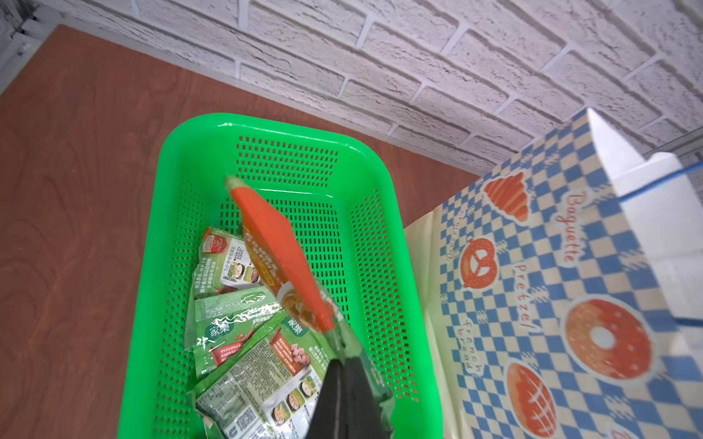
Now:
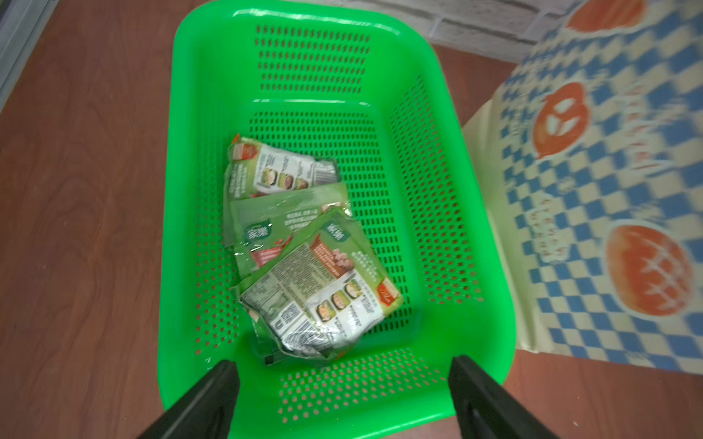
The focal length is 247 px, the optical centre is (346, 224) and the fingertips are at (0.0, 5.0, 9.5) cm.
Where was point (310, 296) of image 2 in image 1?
[266, 397]
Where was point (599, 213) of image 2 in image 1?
[502, 348]
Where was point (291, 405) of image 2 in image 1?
out of view
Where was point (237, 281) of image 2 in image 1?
[193, 383]
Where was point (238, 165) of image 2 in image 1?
[206, 259]
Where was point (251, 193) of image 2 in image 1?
[217, 288]
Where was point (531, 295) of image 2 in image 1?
[459, 396]
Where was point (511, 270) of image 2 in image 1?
[444, 370]
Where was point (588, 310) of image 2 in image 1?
[497, 419]
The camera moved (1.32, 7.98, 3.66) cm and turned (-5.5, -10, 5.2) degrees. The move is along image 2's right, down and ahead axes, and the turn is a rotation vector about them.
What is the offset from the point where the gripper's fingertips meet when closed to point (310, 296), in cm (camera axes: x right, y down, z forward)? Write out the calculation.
Same point in image 1: (266, 397)
Lens distortion: small, but non-square pixels can throw off triangulation
Estimated depth: about 23.3 cm
Right of the camera: about -3.4 cm
Down from the camera: about 6.3 cm
From the fingertips = (right, down, depth) - fingertips = (-3.4, 6.3, 23.3) - (0.0, 5.0, 9.5) = (-3.4, 1.3, 13.8) cm
Between the fingers? no
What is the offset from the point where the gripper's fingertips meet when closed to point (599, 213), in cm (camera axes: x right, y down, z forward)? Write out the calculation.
Same point in image 1: (502, 348)
Lens distortion: small, but non-square pixels can throw off triangulation
Estimated depth: about 17.6 cm
Right of the camera = (x - centre x) * depth / focal length = (599 - 346) * 17.6 / 247 = 18.0 cm
Down from the camera = (y - centre y) * depth / focal length = (213 - 224) * 17.6 / 247 = -0.8 cm
From the fingertips = (right, down, depth) - fingertips = (18.0, -0.8, 17.6) - (0.0, 5.0, 9.5) = (18.0, -5.8, 8.1) cm
Between the fingers? no
